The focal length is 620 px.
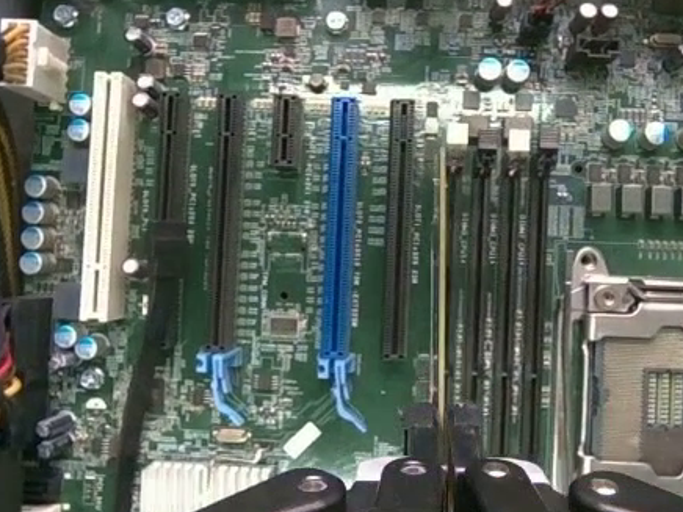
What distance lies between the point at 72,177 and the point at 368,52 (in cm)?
11.5

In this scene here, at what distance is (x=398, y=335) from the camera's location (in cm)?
21.0

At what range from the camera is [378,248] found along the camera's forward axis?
21.9cm

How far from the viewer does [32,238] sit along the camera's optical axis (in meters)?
0.23

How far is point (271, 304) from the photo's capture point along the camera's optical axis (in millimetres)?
224

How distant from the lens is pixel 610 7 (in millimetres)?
200

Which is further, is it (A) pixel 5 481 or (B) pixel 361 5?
(B) pixel 361 5

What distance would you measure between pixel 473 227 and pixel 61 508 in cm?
17.9

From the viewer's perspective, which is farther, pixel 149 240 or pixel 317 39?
pixel 317 39

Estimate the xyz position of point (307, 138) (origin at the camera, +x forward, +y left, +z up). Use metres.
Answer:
(0.223, 0.012, 0.042)

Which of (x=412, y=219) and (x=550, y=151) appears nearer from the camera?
(x=550, y=151)

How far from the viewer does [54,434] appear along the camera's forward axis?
0.733 ft

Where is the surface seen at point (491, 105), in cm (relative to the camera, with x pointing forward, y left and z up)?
(21.6, -5.4, 5.4)

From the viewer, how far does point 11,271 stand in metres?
0.23

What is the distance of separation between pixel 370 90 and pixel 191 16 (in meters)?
0.07

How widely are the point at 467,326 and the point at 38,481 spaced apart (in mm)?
163

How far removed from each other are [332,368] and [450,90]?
0.11m

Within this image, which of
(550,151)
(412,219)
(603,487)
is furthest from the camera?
(412,219)

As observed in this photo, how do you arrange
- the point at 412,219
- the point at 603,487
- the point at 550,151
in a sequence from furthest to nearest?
the point at 412,219 > the point at 550,151 > the point at 603,487

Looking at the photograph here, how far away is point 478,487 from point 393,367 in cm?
11.5

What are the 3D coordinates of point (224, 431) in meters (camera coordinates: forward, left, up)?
(0.224, 0.041, -0.062)

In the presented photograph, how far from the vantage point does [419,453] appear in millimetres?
124

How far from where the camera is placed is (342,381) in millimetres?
206
